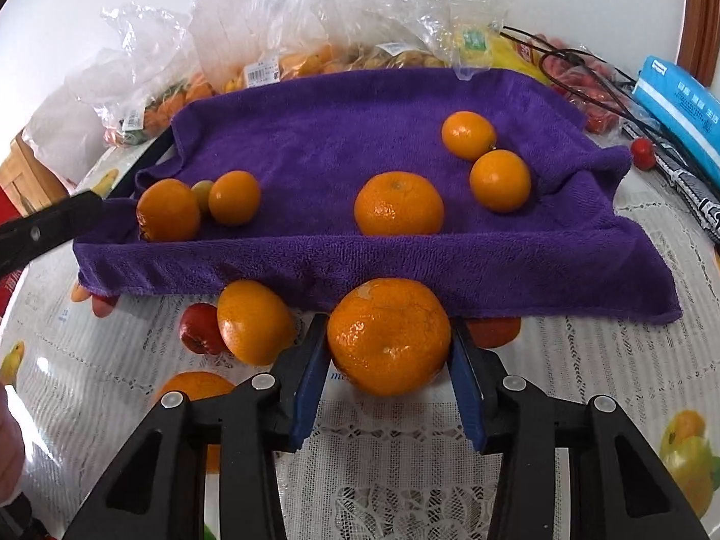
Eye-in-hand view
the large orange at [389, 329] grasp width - 4 centimeters
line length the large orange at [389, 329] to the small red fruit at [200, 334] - 9 centimeters
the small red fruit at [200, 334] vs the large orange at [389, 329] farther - The small red fruit
